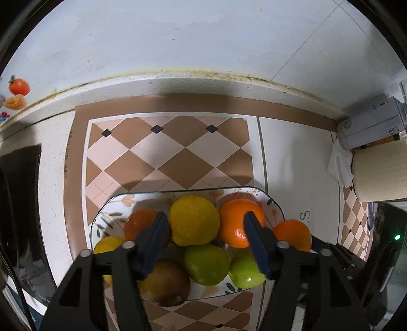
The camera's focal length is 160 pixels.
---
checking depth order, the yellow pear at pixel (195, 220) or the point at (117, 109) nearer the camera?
The yellow pear at pixel (195, 220), by the look of it.

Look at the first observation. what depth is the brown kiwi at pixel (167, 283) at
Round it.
Close to 13 cm.

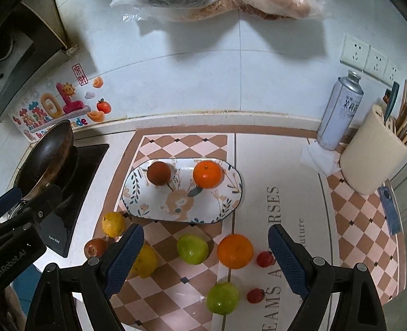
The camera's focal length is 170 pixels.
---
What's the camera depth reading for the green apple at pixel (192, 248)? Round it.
The green apple at pixel (192, 248) sits about 27 cm away.

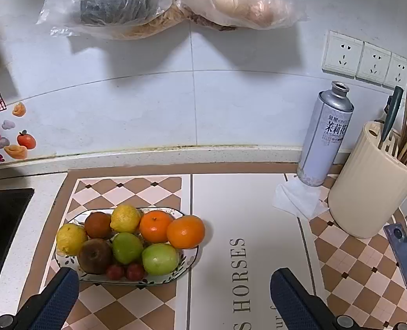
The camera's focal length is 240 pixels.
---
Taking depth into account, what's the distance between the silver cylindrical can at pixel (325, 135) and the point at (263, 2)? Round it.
I get 29 cm.

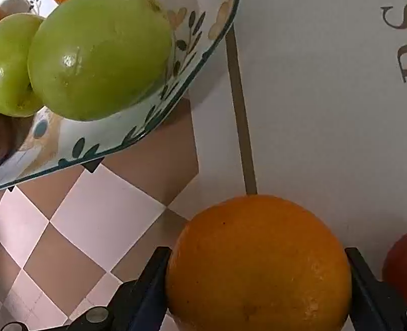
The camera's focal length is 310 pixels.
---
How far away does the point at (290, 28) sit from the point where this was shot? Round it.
Estimated at 13 cm.

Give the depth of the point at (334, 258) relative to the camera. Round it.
I'd estimate 8 cm.

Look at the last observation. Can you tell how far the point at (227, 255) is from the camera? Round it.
Somewhere near 9 cm.

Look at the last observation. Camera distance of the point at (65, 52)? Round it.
It's roughly 10 cm from the lens.

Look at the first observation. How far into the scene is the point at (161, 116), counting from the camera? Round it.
Its depth is about 22 cm.

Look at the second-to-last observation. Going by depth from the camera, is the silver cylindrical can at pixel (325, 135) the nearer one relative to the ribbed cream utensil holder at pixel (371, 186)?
no

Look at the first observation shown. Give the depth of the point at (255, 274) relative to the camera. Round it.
Estimated at 15 cm.

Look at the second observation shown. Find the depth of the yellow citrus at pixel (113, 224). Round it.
I'd estimate 31 cm.

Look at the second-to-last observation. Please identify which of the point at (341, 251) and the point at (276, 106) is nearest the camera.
The point at (341, 251) sits closer.

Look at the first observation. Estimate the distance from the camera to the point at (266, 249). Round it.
Approximately 7 cm.

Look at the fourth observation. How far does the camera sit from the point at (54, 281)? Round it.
Roughly 17 cm from the viewpoint.

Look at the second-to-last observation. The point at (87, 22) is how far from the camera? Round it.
Maybe 26 cm.

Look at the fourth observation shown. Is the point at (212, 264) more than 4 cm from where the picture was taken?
yes

